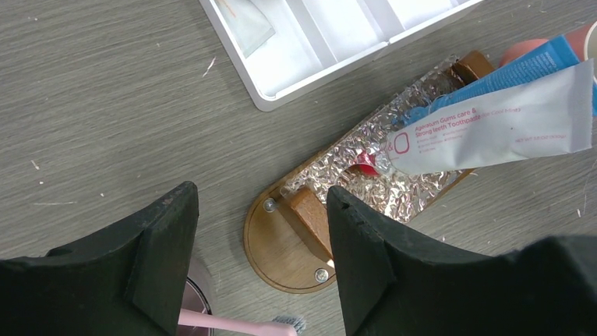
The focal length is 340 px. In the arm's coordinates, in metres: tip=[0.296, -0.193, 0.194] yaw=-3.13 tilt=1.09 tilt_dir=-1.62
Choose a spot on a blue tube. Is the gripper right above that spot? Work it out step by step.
Blue tube: at (554, 57)
Going straight down, the gripper lands at: (242, 208)
Gap right in the image ~ 0.148 m
Gap up in the image ~ 0.068 m
Image right, in the arm's axes = (cos(yaw), sin(yaw)) = (cos(-3.13), sin(-3.13)) = (-1.000, -0.012)
Image up, in the arm's axes = (-sin(yaw), cos(yaw)) = (0.012, -1.000)
Move = gap right * image right + gap up * image up = 0.148 * (-1.000, -0.012) + 0.068 * (0.012, -1.000) = (-0.147, -0.070) m
Goal = tip + move = (0.296, -0.193) + (-0.147, -0.070) = (0.149, -0.263) m
Distance to move = sqrt((-0.147)**2 + (-0.070)**2) = 0.163 m
Lined up (within 0.02 m)? 0.163 >= 0.02, so no
